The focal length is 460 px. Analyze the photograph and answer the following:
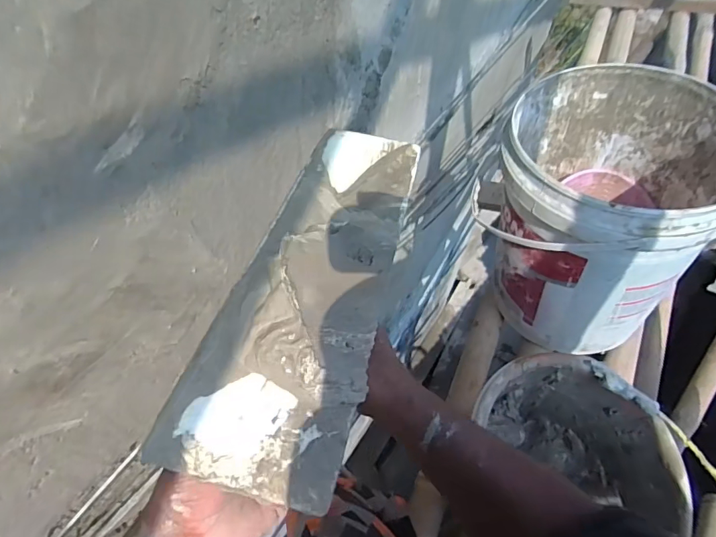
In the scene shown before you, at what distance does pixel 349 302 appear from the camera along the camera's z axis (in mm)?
304

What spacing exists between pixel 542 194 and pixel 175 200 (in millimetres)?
467

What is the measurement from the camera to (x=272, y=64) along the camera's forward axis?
0.623 m

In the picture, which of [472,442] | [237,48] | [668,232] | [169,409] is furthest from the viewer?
[237,48]

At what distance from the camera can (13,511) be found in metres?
0.679

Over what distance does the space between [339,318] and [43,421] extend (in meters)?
0.554

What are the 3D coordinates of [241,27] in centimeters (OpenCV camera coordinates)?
(-13.6, -28.5, 55.1)

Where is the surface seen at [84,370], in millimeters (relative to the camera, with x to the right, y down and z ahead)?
(-367, 137, 643)

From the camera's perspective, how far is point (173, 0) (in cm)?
46.0

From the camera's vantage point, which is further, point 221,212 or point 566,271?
point 221,212

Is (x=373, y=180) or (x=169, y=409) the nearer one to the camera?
(x=169, y=409)

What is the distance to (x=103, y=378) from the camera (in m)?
0.683

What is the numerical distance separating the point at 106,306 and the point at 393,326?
6.585ft

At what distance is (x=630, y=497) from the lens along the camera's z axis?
610 millimetres

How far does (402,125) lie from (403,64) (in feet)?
0.595

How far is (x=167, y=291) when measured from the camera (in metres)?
0.689

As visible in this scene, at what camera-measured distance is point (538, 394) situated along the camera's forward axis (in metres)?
0.663

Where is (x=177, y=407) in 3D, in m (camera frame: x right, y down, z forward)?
(-0.106, 0.082, 0.282)

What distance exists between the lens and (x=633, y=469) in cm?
60.9

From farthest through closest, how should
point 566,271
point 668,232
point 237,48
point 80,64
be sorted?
point 566,271
point 237,48
point 668,232
point 80,64

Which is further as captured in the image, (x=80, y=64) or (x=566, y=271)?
(x=566, y=271)

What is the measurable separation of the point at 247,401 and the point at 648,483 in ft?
1.903

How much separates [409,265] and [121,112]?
5.745 feet
